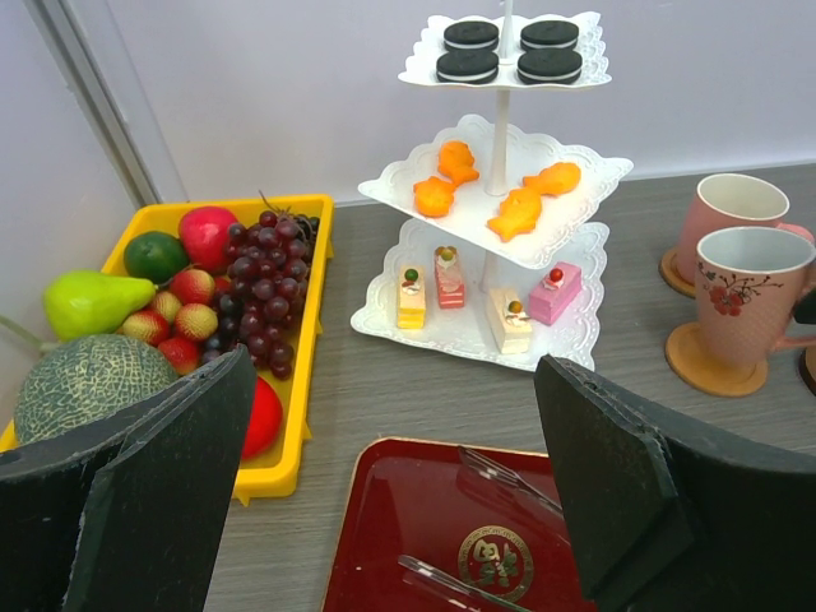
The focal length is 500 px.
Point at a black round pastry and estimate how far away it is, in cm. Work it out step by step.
Position in the image: (457, 66)
Endpoints: (436, 66), (497, 66)
Size in pixels = 497 - 436 = 61 px
Actual size ~ 4.4 cm
Depth = focal length * actual size / size in pixels = 500 * 4.4 / 61 = 36.1 cm
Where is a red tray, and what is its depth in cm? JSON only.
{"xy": [423, 506], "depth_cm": 40.5}
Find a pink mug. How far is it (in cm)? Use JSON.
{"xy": [729, 200], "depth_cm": 52.2}
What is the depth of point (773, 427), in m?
0.435
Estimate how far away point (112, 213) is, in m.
0.625
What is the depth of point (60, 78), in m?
0.545
